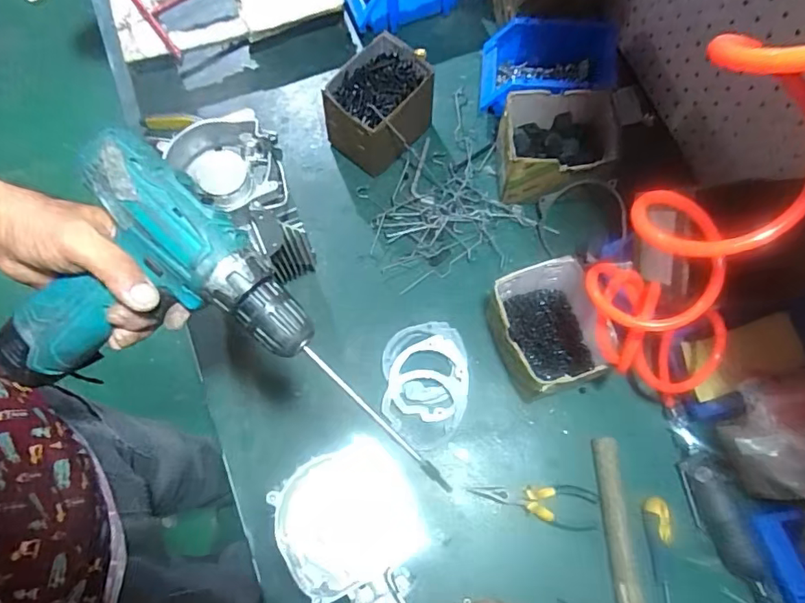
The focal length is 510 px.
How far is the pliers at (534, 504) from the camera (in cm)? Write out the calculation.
Opposite edges: (470, 494), (594, 494)
Actual span across the view: about 15.3 cm
Apparent span = 594 - 470 = 124 px
Distance = focal length * actual span / apparent span = 510 * 15.3 / 124 = 62.9 cm
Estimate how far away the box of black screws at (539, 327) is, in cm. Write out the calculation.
Opposite edges: (532, 265), (564, 391)
Actual span across the view: about 16.4 cm
Apparent span = sqrt((564 - 532)^2 + (391 - 265)^2) = 130 px
Distance = focal length * actual span / apparent span = 510 * 16.4 / 130 = 64.3 cm
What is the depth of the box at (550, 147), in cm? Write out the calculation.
Opposite edges: (496, 147), (619, 147)
Actual span across the view: about 16.9 cm
Apparent span = 619 - 496 = 123 px
Distance = focal length * actual span / apparent span = 510 * 16.9 / 123 = 70.1 cm
